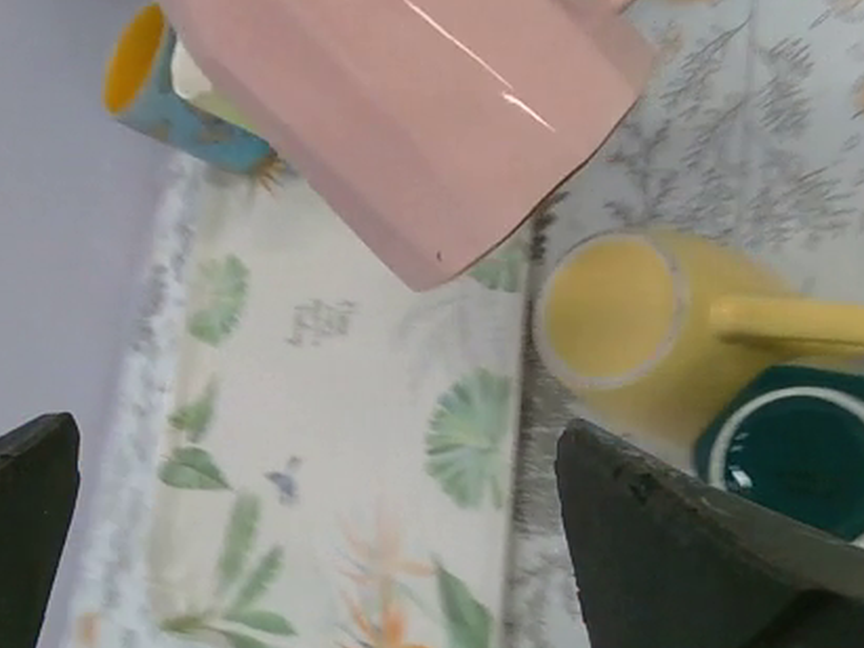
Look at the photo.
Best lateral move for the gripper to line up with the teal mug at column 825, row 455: right.
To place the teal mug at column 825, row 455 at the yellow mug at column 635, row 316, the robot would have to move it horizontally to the left in the image.
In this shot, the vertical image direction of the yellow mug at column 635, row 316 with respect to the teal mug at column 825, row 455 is up.
